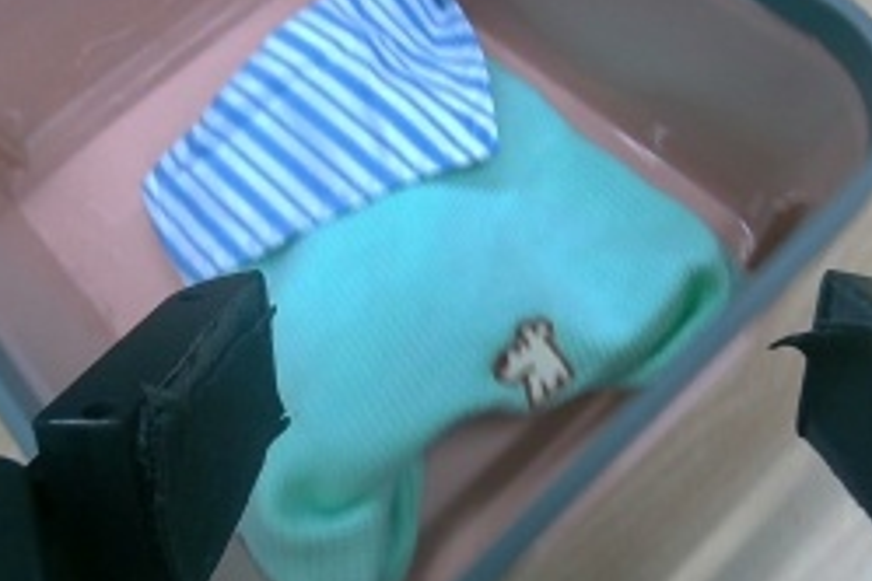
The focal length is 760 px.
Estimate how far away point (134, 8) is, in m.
0.292
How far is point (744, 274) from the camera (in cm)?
23.6
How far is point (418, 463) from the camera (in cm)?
19.8
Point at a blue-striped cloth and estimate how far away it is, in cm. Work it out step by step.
Pixel: (348, 113)
Endpoints: (146, 188), (476, 42)
Size in pixels = √((476 − 146)² + (188 − 42)²) = 361 px
Actual size ≈ 11.9 cm
Depth = focal length × actual size ÷ size in pixels = 760 × 11.9 ÷ 361 = 25.1 cm
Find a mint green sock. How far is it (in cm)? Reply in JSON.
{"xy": [516, 285], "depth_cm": 21.3}
